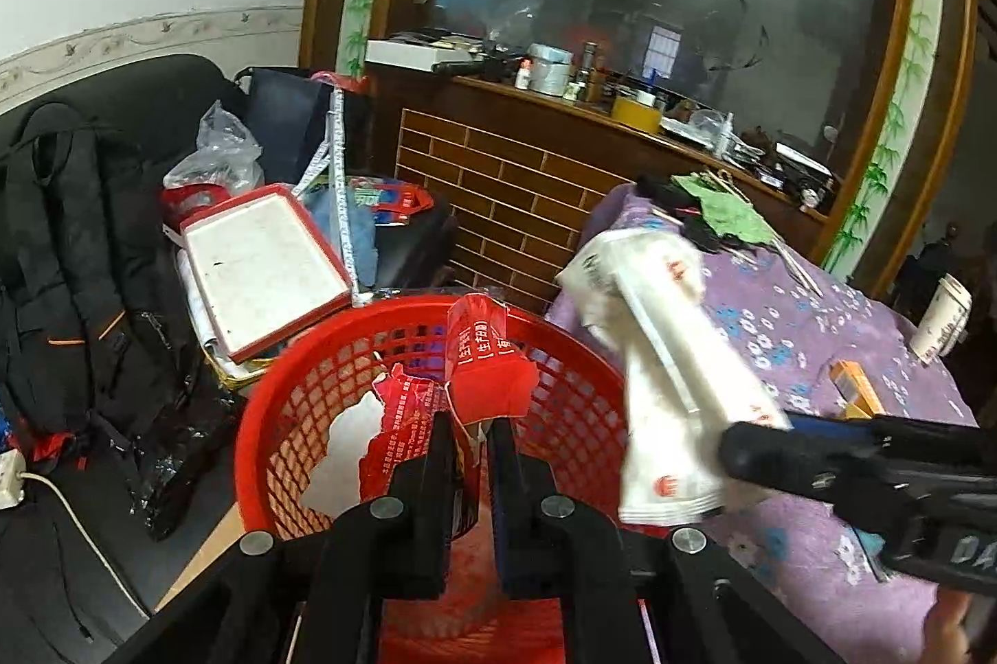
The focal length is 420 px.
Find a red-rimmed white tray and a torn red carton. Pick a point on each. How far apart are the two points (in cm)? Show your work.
Red-rimmed white tray: at (260, 271), depth ≈ 60.0 cm
Torn red carton: at (484, 367), depth ≈ 11.2 cm
Difference in the image plane ≈ 34.3 cm
Depth difference = 60.0 - 11.2 = 48.8 cm
Total distance = √(difference in the image plane² + depth difference²) = √(34.3² + 48.8²) = 59.6 cm
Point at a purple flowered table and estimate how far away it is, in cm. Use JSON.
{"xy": [818, 324], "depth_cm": 44.8}
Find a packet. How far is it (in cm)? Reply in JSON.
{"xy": [666, 379], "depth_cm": 13.8}
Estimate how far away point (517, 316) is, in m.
0.256
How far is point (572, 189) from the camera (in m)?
0.886
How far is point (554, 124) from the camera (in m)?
0.834
